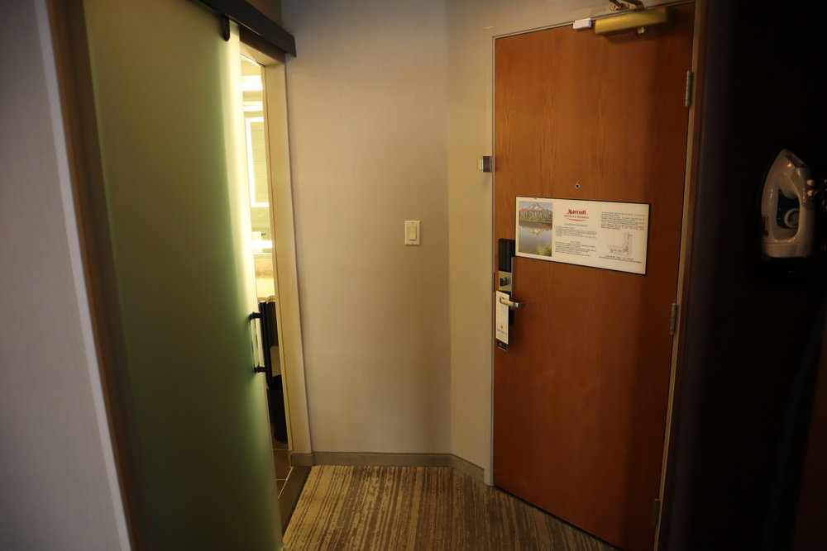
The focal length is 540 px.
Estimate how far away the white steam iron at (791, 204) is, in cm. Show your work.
Opposite edges: (789, 150), (785, 259)
Physical span parallel to the image plane ~ 22.6 cm
Span in pixels = sqrt((789 - 785)**2 + (259 - 150)**2) = 109 px
Depth = focal length * physical span / span in pixels = 540 * 22.6 / 109 = 112.0 cm
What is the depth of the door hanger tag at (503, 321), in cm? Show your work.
Opposite edges: (502, 292), (501, 344)
Physical span parallel to the image plane ~ 23.7 cm
Span in pixels = sqrt((502 - 501)**2 + (344 - 292)**2) = 52 px
Depth = focal length * physical span / span in pixels = 540 * 23.7 / 52 = 246.1 cm
